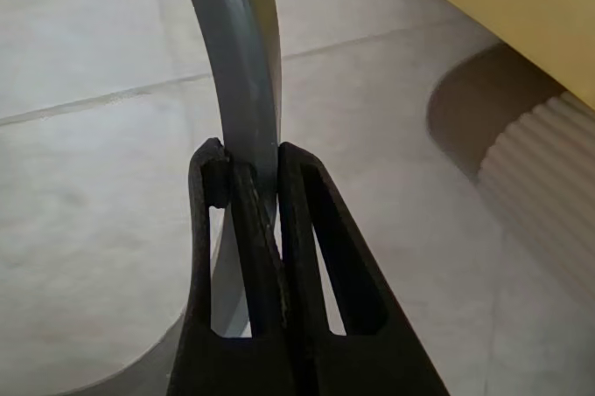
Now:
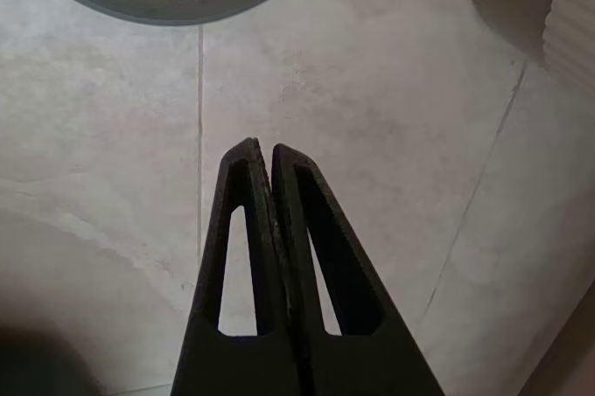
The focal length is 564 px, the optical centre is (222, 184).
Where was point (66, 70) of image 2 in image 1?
[113, 257]
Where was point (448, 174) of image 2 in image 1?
[467, 283]
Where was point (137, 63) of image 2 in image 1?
[167, 243]
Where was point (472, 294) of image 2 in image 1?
[531, 382]
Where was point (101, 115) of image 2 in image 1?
[146, 284]
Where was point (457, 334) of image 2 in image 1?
out of view
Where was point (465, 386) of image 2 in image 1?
out of view
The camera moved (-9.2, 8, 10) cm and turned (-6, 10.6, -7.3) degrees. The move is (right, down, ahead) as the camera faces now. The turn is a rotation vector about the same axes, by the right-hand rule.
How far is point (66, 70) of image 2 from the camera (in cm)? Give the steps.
Match in image 1: (113, 257)
Lens distortion: small
Corrected for the turn = (113, 257) rotated by (6, -10.6, 7.3) degrees = (-4, 178)
Disparity in y = 178 - 70 = 108 px
Pixels from centre = 178 - 184 = -6 px
Depth = (focal length * move down - pixels from centre * move ahead) / disparity = (564 * 8 - (-6) * 10) / 108 = (4512 - (-60)) / 108 = 4572 / 108 = 42.3 cm
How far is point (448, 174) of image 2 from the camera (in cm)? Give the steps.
Match in image 1: (467, 283)
Lens distortion: small
Corrected for the turn = (467, 283) rotated by (6, -10.6, 7.3) degrees = (339, 241)
Disparity in x = 339 - 448 = -109 px
Pixels from centre = 339 - 222 = 117 px
Depth = (focal length * move right - pixels from centre * move ahead) / disparity = (564 * (-9.2) - 117 * 10) / (-109) = (-5188.8 - 1170) / (-109) = -6358.8 / (-109) = 58.3 cm
